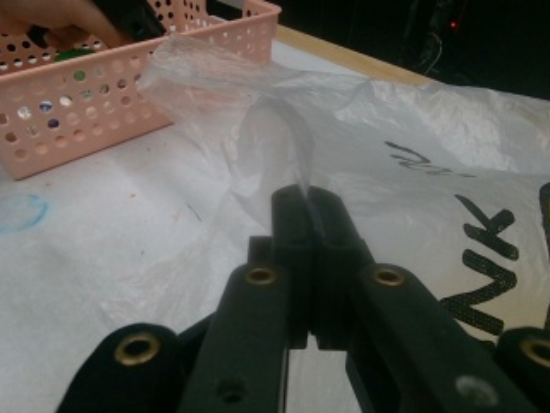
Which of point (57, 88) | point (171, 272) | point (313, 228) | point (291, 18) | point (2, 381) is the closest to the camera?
point (313, 228)

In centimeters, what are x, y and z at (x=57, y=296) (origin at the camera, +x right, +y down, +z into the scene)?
(-12.8, 5.3, 21.7)

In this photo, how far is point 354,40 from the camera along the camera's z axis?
1498 millimetres

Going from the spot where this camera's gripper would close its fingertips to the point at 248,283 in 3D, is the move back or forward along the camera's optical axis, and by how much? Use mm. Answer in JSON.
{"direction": "back", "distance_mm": 41}

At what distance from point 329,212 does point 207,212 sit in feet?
0.611

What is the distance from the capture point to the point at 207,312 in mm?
210

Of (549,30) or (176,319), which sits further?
(549,30)

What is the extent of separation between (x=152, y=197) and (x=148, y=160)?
48 millimetres

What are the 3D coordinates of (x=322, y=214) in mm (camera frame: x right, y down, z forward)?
(12, 2, 93)

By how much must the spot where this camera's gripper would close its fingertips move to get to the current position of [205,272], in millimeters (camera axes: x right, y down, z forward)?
(-51, 32, 118)

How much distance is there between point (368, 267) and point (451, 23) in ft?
6.141

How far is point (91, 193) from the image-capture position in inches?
11.15

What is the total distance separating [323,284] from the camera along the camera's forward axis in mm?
79

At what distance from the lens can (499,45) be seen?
147.8 cm

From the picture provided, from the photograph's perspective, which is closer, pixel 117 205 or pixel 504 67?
pixel 117 205

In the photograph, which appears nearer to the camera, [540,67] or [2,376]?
[2,376]

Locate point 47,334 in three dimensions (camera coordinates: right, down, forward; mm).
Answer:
(-124, 70, 200)

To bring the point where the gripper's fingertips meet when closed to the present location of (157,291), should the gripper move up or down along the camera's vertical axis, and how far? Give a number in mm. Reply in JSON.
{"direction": "down", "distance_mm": 42}

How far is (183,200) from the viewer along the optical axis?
0.915ft

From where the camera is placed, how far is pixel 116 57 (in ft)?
0.923

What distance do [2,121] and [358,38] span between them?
4.819 feet

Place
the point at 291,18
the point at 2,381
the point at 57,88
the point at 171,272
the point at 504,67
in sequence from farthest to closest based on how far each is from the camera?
the point at 504,67 → the point at 291,18 → the point at 57,88 → the point at 171,272 → the point at 2,381

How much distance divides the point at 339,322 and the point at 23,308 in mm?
209

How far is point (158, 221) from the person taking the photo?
263 mm

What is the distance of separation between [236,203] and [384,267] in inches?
8.10

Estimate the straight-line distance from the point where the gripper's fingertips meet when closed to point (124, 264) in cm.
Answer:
16.3

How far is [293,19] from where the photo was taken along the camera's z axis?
129.9 cm
